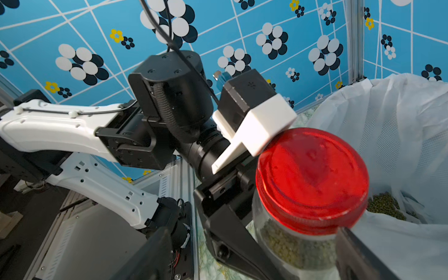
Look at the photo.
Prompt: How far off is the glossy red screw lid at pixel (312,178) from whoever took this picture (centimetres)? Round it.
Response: 10

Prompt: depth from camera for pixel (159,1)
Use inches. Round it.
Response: 20

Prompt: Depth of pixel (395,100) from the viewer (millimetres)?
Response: 294

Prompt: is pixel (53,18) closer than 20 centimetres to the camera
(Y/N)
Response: N.

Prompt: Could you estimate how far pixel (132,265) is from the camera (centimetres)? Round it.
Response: 8

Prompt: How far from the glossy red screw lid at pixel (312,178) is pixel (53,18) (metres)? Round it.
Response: 0.68

